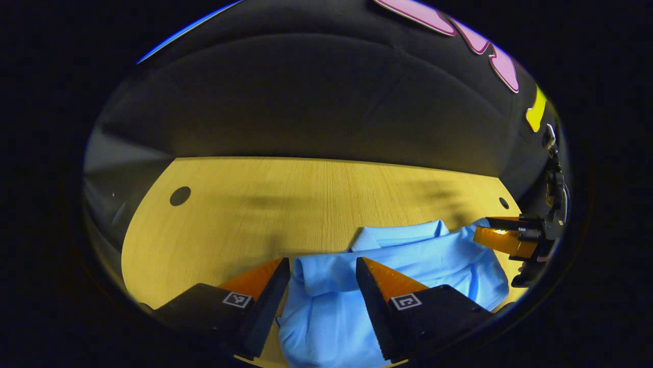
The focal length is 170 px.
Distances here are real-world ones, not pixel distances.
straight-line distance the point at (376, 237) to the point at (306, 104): 223 millimetres
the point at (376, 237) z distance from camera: 207 millimetres
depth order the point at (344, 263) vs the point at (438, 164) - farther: the point at (438, 164)
